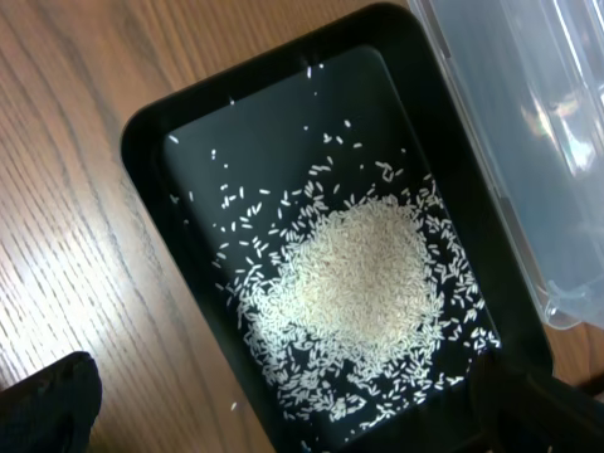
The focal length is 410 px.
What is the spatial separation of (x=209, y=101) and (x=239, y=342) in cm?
15.5

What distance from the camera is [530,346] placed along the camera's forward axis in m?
0.285

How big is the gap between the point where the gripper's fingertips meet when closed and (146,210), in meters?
0.169

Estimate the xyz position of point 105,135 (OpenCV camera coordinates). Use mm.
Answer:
(-121, -56, 245)

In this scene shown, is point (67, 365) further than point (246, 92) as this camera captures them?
No

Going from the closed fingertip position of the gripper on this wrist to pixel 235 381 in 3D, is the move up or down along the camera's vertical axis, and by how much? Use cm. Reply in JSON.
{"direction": "down", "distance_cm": 7.1}

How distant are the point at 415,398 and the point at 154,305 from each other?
19.4 cm

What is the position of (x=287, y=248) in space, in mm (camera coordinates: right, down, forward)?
(-10, 14, 268)

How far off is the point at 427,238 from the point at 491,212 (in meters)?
0.044

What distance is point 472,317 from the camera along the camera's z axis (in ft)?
0.986

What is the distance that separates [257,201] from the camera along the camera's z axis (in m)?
0.261

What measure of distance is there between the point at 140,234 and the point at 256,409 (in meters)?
0.137

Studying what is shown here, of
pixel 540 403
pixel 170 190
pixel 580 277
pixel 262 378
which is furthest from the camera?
pixel 580 277

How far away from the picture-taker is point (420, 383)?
0.969ft

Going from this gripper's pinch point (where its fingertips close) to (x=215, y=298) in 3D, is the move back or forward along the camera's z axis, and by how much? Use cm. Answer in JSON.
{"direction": "forward", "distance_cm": 16.8}

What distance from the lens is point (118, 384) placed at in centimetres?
26.0

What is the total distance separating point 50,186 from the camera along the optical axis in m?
0.242

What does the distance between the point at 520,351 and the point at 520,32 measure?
0.731 feet

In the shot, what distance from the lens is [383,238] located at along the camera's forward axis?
0.280 m

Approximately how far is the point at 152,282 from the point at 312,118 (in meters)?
0.147

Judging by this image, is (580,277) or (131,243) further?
(580,277)

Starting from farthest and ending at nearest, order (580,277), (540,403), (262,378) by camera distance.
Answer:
(580,277)
(262,378)
(540,403)

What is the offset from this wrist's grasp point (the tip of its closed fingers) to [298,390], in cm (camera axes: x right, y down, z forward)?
(0.3, 7.8, 18.3)

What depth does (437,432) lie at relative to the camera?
290 millimetres

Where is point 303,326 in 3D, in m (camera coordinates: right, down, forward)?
(0.001, 0.067, 0.274)

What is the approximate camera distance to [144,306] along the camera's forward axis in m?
0.259

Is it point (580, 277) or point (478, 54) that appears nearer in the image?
point (478, 54)
